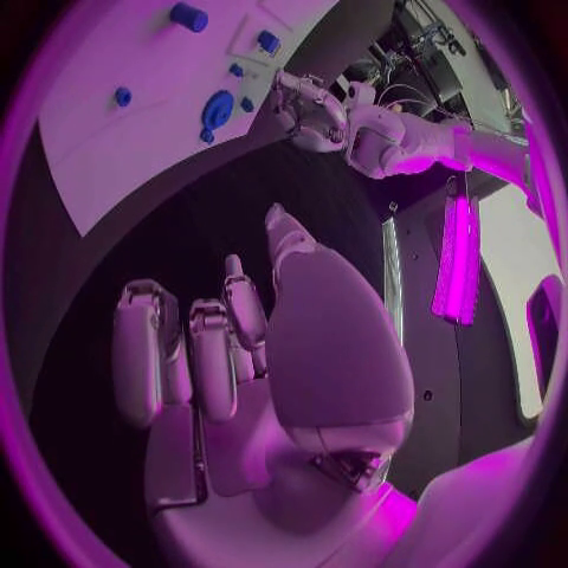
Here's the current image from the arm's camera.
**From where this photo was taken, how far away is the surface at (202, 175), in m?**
0.334 m.

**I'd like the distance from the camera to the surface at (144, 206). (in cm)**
22.3 cm.

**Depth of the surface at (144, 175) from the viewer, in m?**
0.167 m.

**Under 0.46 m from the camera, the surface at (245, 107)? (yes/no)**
Yes.

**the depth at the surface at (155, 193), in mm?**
230 mm.

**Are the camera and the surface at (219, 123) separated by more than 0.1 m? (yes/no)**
Yes.

